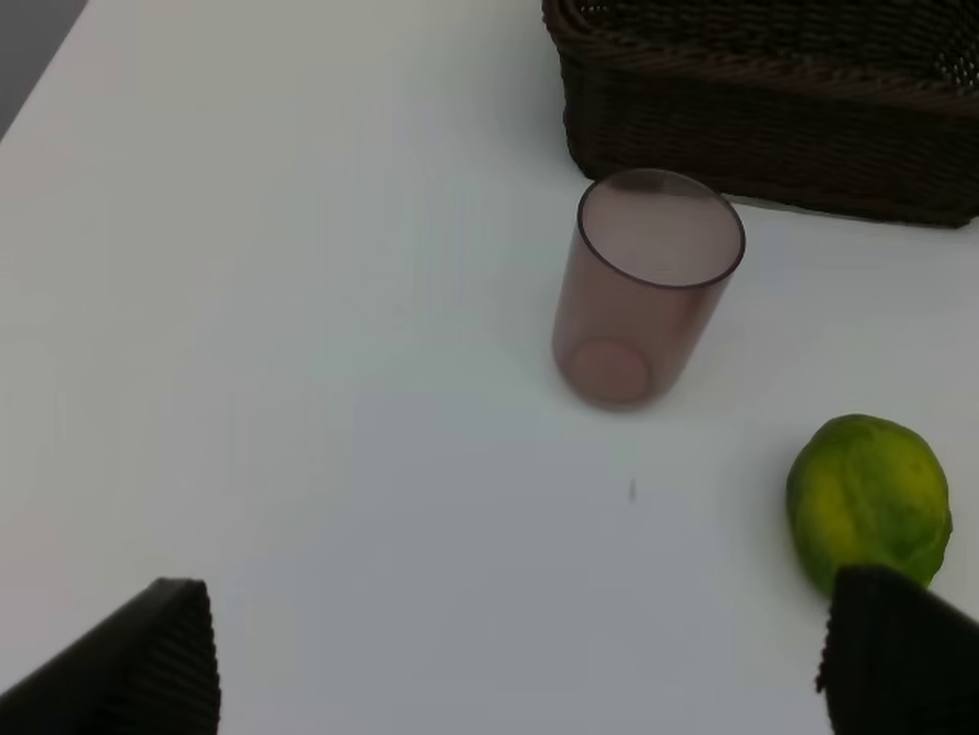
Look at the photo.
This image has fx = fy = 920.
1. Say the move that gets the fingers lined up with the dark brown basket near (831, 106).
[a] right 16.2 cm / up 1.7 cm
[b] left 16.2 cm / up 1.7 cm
[a]
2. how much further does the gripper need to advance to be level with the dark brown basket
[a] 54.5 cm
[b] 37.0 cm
[b]
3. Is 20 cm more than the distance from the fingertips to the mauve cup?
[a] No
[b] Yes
[a]
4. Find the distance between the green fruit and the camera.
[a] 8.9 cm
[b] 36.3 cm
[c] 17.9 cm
[b]
